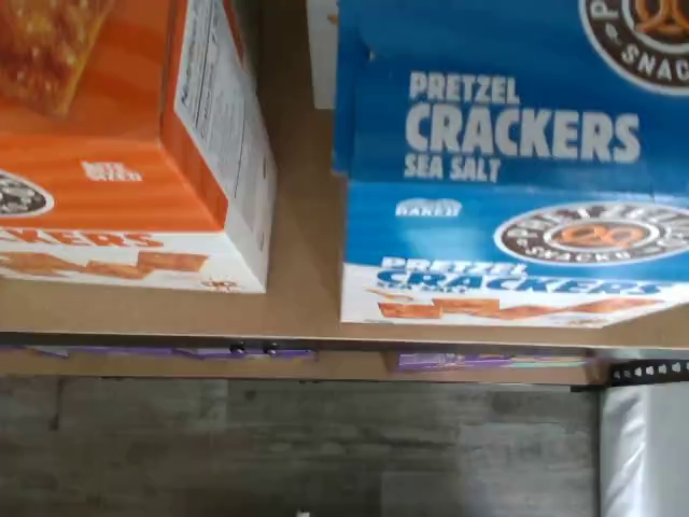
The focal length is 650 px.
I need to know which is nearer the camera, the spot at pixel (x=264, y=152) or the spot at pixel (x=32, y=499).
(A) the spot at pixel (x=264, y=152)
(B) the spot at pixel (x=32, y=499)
A
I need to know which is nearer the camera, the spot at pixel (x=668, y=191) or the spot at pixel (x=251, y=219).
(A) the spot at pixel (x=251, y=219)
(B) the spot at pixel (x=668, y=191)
B
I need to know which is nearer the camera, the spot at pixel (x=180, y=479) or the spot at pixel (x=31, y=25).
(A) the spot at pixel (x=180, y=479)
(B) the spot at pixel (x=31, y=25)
B
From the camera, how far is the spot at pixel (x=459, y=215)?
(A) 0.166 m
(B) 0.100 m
A
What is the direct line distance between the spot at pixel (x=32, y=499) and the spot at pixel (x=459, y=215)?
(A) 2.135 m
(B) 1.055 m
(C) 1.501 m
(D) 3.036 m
B
